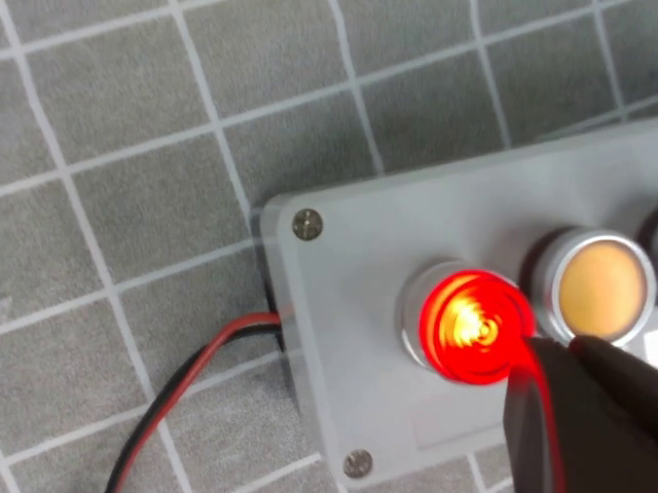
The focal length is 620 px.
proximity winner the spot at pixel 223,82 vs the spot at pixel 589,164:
The spot at pixel 589,164.
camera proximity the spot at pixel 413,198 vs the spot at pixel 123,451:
The spot at pixel 413,198.
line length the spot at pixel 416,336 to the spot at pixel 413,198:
31 mm.
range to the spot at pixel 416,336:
136 mm.
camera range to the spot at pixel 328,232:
137 mm.
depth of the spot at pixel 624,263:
140 mm.
